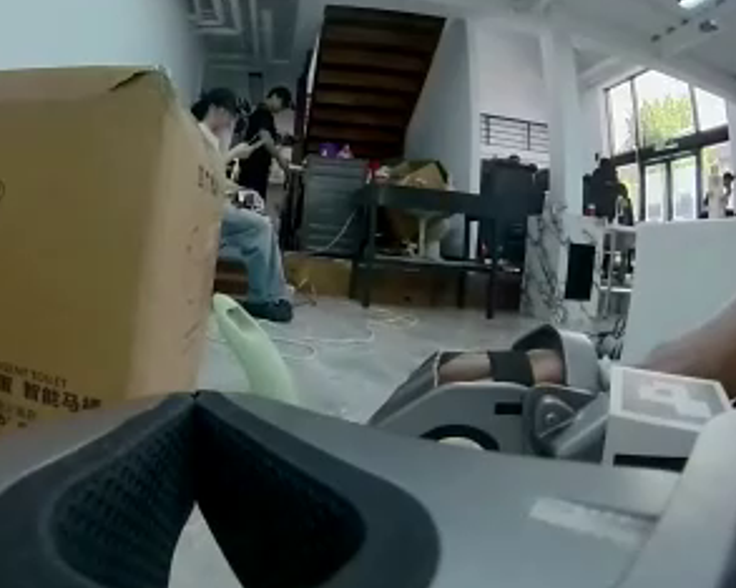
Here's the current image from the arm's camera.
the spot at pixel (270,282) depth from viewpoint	1.88 meters
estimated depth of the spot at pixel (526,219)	3.48 meters
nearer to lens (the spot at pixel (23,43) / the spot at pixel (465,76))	the spot at pixel (23,43)
